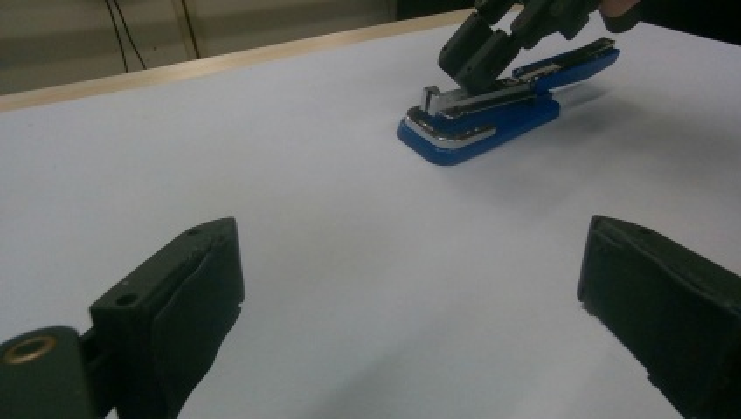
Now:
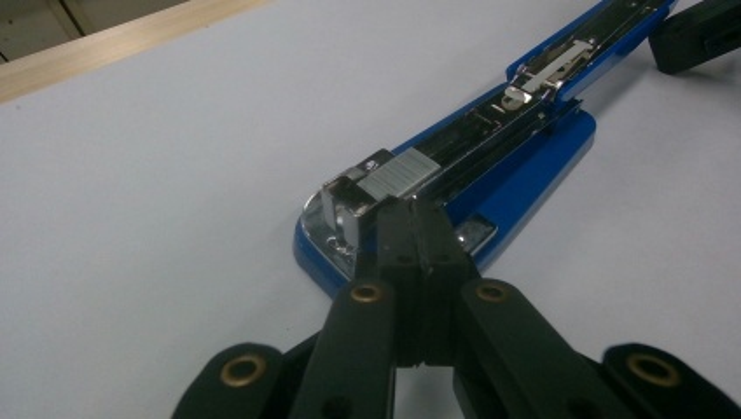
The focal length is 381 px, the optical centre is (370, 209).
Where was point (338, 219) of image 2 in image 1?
[429, 101]
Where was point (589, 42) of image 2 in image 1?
[560, 65]
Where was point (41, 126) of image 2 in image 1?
[262, 75]
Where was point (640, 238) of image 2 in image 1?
[570, 153]
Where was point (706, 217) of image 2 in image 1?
[608, 151]
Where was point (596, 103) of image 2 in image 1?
[566, 103]
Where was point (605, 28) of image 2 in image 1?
[570, 61]
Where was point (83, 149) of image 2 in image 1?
[286, 86]
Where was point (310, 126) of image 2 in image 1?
[405, 92]
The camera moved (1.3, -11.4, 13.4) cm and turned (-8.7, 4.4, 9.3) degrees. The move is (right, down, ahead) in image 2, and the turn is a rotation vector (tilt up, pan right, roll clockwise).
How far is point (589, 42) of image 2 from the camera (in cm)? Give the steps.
In image 1: (560, 65)
Lens distortion: small
Without the rotation = (560, 65) rotated by (8.7, -4.4, -9.3) degrees = (507, -28)
Shift in x = 507 - 589 = -82 px
Pixels from centre = 507 - 370 = 137 px
Depth = (focal length * move right - pixels from centre * move ahead) / shift = (381 * 1.3 - 137 * 13.4) / (-82) = (495.3 - 1835.8) / (-82) = -1340.5 / (-82) = 16.3 cm
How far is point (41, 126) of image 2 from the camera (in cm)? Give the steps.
In image 1: (262, 75)
Lens distortion: small
Without the rotation = (262, 75) rotated by (8.7, -4.4, -9.3) degrees = (194, 25)
Shift in x = 194 - 41 = 153 px
Pixels from centre = 194 - 370 = -176 px
Depth = (focal length * move right - pixels from centre * move ahead) / shift = (381 * 1.3 - (-176) * 13.4) / 153 = (495.3 - (-2358.4)) / 153 = 2853.7 / 153 = 18.7 cm
